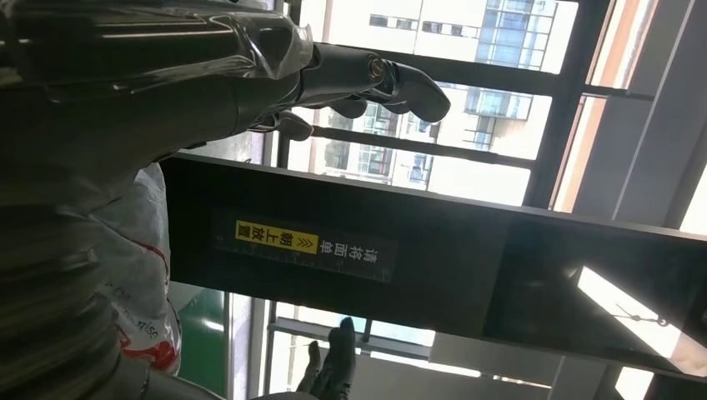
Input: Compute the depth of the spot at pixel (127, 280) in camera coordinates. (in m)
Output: 0.212 meters
